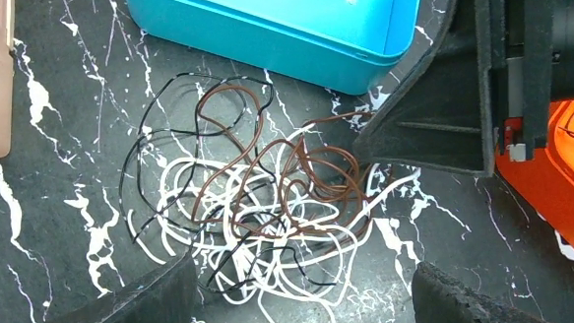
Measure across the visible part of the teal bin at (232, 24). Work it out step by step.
Physical size: about 17.2 cm
Edge pixels: (153, 34), (413, 34)
Size in the image = 413 - 153 = 260 px
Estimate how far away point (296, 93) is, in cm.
30.8
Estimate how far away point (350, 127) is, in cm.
31.5
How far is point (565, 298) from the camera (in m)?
0.345
